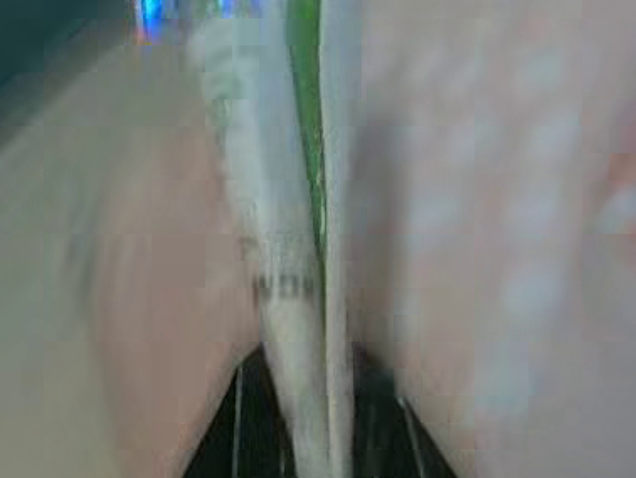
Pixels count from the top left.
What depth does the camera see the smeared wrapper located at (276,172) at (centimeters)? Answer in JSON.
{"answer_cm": 9.7}
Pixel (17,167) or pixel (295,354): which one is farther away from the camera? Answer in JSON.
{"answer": "pixel (17,167)"}
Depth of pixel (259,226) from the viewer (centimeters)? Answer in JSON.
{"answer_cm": 9.3}
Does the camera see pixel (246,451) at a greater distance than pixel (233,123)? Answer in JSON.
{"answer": false}
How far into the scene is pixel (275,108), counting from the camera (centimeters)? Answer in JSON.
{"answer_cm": 10.3}
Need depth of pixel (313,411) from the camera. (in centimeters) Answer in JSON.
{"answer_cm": 8.6}
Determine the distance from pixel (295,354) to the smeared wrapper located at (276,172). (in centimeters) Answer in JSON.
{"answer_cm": 2.6}
